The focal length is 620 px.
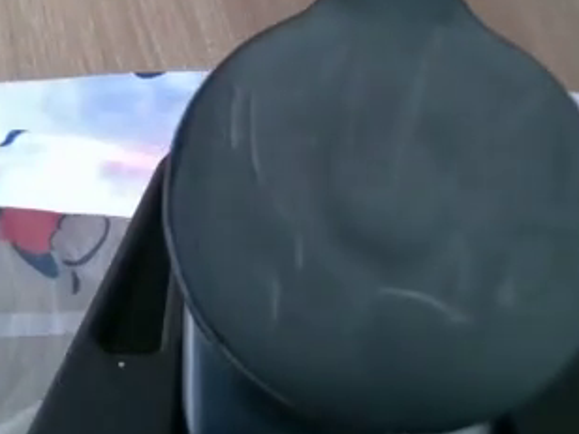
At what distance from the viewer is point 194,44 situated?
29.2cm

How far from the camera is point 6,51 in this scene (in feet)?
0.90

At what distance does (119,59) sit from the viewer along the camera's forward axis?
0.28 metres

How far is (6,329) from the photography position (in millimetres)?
230

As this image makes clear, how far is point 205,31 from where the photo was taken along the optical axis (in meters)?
0.30
